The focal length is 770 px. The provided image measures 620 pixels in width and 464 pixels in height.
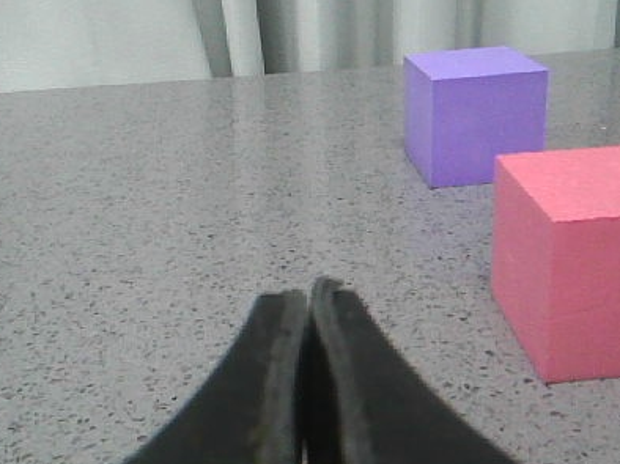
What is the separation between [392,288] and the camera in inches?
12.53

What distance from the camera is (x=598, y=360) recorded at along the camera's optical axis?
0.843 feet

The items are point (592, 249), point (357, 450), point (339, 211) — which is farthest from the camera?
point (339, 211)

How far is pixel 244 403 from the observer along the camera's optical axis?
0.084 metres

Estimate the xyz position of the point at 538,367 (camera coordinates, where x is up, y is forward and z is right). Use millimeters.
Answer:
(-44, 263, 76)

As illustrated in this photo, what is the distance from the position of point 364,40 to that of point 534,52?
0.151 meters

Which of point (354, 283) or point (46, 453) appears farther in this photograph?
point (354, 283)

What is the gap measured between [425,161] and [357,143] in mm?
73

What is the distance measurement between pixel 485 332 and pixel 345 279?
2.58 inches

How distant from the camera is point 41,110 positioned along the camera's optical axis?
582 mm

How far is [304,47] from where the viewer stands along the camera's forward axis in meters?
0.659

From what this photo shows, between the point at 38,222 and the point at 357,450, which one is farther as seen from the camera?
the point at 38,222

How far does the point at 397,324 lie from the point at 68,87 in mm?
448

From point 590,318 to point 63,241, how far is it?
244 mm

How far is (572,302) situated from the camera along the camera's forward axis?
0.247 meters

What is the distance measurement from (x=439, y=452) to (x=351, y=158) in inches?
15.21

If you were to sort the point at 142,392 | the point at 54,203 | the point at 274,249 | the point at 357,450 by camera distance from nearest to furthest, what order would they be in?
the point at 357,450 → the point at 142,392 → the point at 274,249 → the point at 54,203

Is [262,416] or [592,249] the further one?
[592,249]

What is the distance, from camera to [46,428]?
0.253m

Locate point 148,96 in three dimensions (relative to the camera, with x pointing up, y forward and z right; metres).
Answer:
(0.107, 0.603, -0.128)

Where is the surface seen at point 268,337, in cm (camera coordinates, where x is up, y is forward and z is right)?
(-1.4, 10.2, -0.5)

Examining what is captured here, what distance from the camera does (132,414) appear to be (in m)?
0.256

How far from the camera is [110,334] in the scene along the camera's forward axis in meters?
0.299
